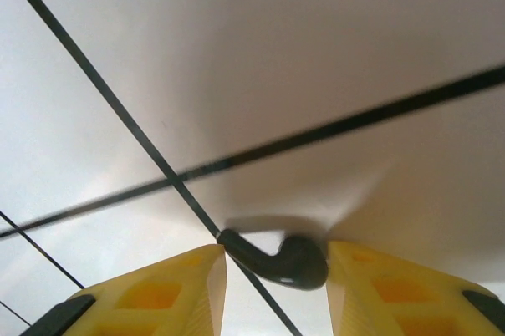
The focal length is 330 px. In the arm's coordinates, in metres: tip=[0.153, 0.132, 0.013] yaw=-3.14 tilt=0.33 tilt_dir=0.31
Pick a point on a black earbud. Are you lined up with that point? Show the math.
Black earbud: pixel (280, 259)
Going straight down, the gripper lands at: (274, 260)
Error right in the picture ≈ 0.001 m
Error up in the picture ≈ 0.000 m
Picture right, in the arm's axes = (cos(yaw), sin(yaw)) = (cos(-3.14), sin(-3.14)) = (-1.000, -0.002)
Picture up, in the arm's axes = (-sin(yaw), cos(yaw)) = (0.002, -1.000)
Move = error right × picture right + error up × picture up = 0.001 × (-1.000, -0.002) + 0.000 × (0.002, -1.000) = (-0.001, 0.000) m
New position = tip + move = (0.153, 0.132) + (-0.001, 0.000) = (0.152, 0.132) m
Distance to move = √((-0.001)² + 0.000²) = 0.001 m
Lined up (within 0.02 m)? 0.001 < 0.02, so yes
